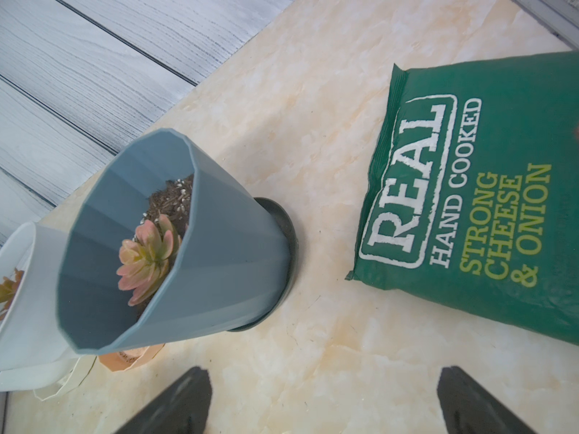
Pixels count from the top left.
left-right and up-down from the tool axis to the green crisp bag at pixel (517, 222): Right: 11.3 centimeters / up: 2.8 centimeters.
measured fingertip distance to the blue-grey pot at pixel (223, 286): 8.8 centimeters.
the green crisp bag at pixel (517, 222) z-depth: 14.4 centimeters.
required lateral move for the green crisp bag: Right.
